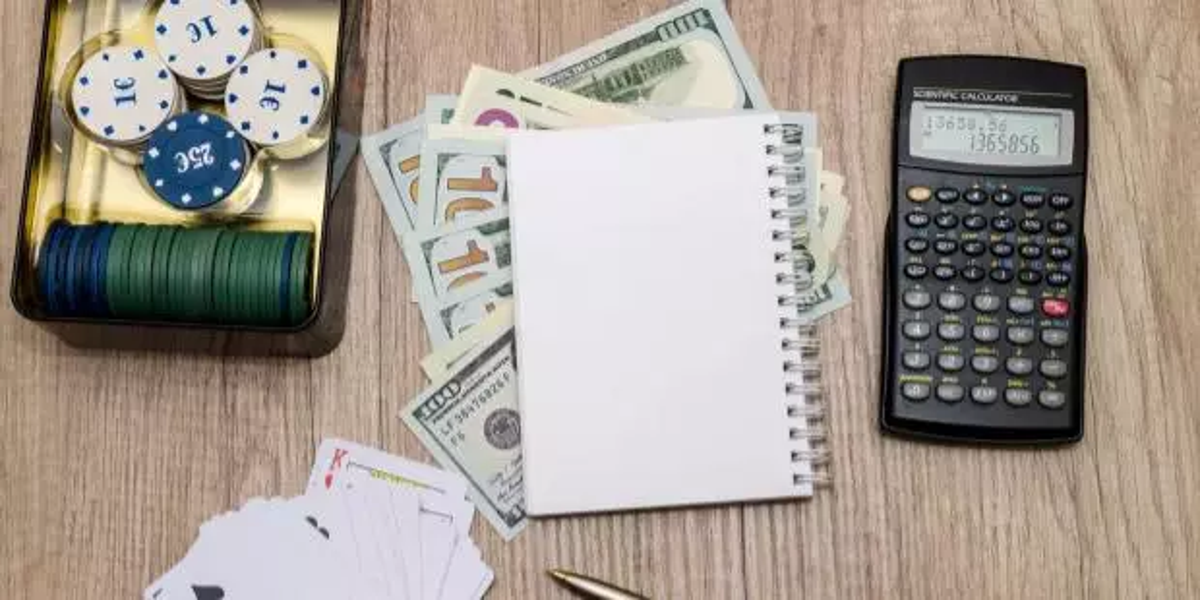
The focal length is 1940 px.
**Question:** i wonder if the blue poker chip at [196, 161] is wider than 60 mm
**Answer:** No

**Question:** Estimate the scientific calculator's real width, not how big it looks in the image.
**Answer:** 76 mm

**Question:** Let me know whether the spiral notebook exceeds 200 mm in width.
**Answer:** No

